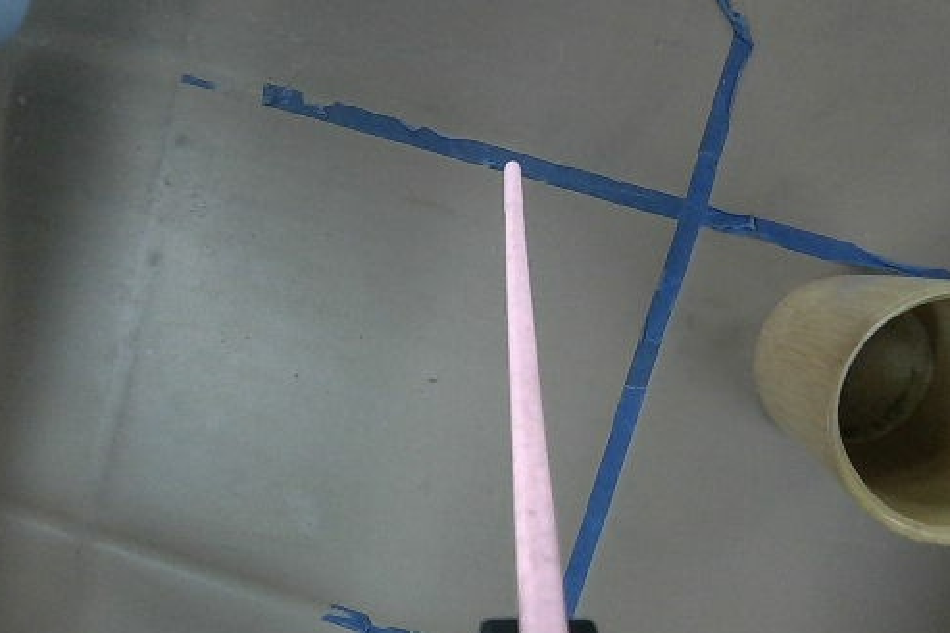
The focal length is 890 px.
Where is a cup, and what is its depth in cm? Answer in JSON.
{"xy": [935, 391], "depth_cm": 38.1}
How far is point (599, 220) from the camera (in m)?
0.410
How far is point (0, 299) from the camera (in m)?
0.452
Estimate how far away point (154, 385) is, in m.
0.447
